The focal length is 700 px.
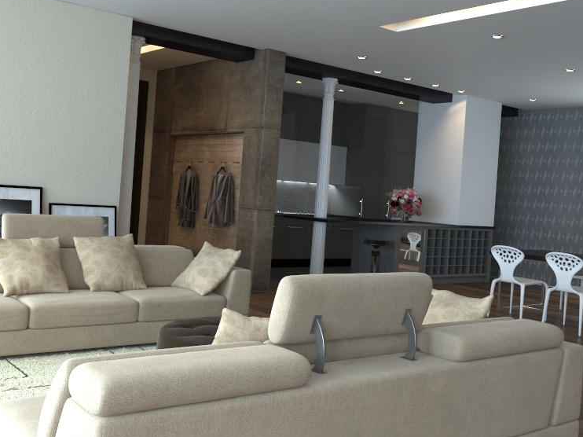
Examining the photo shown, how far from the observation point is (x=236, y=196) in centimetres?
908

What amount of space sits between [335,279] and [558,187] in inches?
389

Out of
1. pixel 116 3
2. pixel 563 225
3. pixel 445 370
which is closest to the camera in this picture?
pixel 445 370

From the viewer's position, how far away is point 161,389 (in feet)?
6.73

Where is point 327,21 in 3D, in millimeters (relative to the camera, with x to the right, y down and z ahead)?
(359, -1978, 6921)

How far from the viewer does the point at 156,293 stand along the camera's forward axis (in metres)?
5.52

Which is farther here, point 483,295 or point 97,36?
point 483,295

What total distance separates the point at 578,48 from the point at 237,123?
4.14 meters

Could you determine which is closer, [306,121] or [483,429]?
[483,429]

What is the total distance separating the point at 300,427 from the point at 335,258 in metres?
10.1

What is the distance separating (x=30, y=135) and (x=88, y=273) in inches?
82.0

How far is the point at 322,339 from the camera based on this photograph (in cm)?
260

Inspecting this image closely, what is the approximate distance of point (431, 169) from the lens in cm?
1137

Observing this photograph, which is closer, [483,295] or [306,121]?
[483,295]

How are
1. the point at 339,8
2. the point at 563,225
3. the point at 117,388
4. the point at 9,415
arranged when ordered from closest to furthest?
the point at 117,388
the point at 9,415
the point at 339,8
the point at 563,225

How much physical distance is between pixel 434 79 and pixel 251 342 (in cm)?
784

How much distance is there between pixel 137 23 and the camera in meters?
7.70

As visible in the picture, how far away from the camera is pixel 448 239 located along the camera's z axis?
35.7 ft

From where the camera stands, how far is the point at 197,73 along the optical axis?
9779 millimetres

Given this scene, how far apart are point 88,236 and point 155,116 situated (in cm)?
535

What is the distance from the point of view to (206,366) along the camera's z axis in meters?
2.19

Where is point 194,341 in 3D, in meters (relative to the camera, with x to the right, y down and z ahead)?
(-0.56, 0.71, 4.06)

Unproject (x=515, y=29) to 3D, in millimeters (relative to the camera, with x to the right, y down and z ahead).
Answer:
(2186, -1840, 6668)
